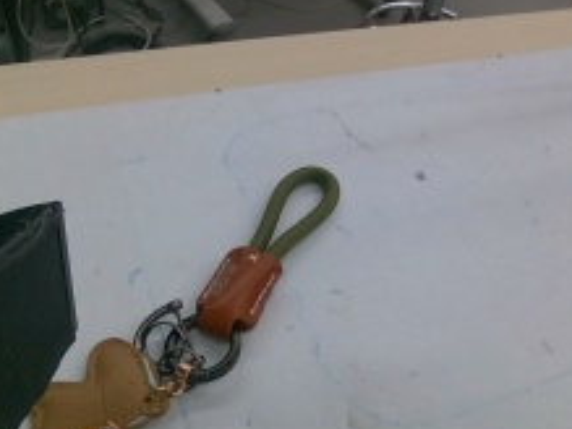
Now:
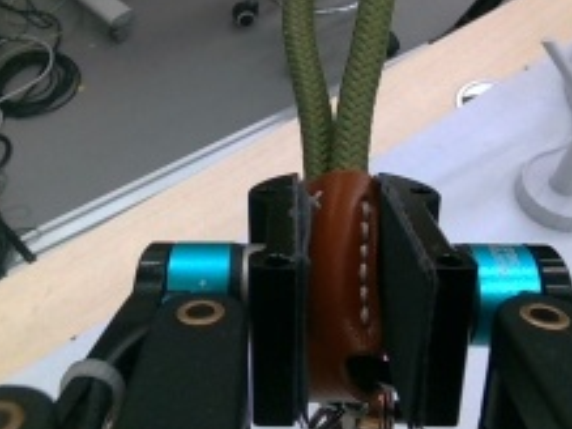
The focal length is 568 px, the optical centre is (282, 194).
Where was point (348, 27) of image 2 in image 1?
hidden
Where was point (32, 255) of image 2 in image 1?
hidden
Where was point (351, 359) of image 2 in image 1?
moved
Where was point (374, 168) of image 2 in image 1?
[547, 57]
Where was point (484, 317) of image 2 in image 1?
on the gripper
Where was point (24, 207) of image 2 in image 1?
hidden
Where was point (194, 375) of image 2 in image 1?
on the gripper
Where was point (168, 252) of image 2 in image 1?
on the gripper
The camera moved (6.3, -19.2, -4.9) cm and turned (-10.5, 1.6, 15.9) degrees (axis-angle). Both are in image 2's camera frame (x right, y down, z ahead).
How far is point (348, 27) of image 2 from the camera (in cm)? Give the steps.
Same point in image 1: hidden, so can't triangulate
Estimated depth: about 144.2 cm
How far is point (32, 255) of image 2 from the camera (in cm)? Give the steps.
Same point in image 1: hidden, so can't triangulate
Estimated depth: about 110.4 cm
